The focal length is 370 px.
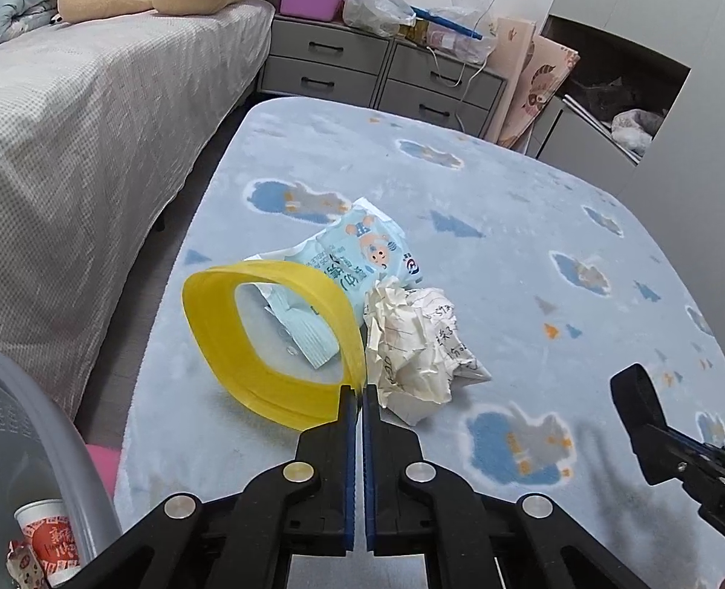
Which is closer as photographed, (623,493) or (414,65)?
(623,493)

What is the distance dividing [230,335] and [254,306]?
0.064 meters

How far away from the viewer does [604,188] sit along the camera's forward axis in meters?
0.953

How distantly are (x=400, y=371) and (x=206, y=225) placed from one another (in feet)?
0.571

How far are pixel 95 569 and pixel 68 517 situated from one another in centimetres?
9.4

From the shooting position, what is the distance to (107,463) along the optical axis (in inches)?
5.55

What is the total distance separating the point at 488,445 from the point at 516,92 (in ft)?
5.357

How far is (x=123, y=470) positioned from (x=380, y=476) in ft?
0.427

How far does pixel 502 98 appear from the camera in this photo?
1298mm

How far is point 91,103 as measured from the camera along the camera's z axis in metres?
0.354

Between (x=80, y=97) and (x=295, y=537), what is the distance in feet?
1.760

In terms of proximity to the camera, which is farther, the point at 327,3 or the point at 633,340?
the point at 327,3

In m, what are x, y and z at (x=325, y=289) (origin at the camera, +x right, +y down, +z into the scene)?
(-0.012, -0.001, 0.118)

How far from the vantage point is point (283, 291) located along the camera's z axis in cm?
20.4

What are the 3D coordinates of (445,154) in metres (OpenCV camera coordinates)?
(0.106, -0.179, 0.443)

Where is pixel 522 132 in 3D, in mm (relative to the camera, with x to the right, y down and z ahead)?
(676, -692, 1364)

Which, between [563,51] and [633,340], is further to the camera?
[563,51]

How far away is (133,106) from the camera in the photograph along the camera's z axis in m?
0.467

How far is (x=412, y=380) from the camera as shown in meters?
0.171

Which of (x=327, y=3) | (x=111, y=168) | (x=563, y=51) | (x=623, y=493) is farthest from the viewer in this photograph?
(x=563, y=51)

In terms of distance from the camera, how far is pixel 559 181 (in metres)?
0.525

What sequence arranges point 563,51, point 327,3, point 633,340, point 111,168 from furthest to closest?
point 563,51
point 327,3
point 111,168
point 633,340

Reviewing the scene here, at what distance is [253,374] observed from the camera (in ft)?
0.516
